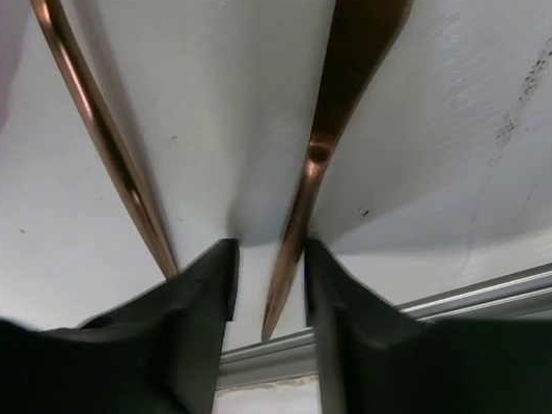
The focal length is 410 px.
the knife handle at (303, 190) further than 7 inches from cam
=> No.
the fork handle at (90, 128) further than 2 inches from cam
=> Yes.
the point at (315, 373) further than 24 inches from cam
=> No.
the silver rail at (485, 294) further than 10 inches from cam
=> No.
